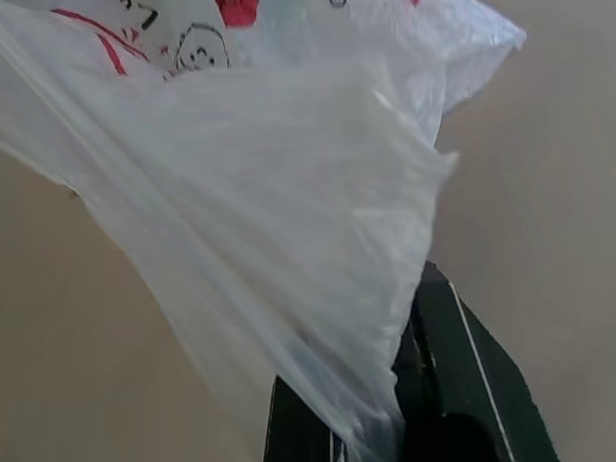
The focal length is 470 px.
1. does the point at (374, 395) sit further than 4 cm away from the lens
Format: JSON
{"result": true}
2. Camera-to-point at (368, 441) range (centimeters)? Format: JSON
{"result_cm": 6.1}
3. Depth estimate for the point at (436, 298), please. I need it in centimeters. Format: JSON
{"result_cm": 7.0}
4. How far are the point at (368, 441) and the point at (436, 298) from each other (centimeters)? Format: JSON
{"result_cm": 2.3}
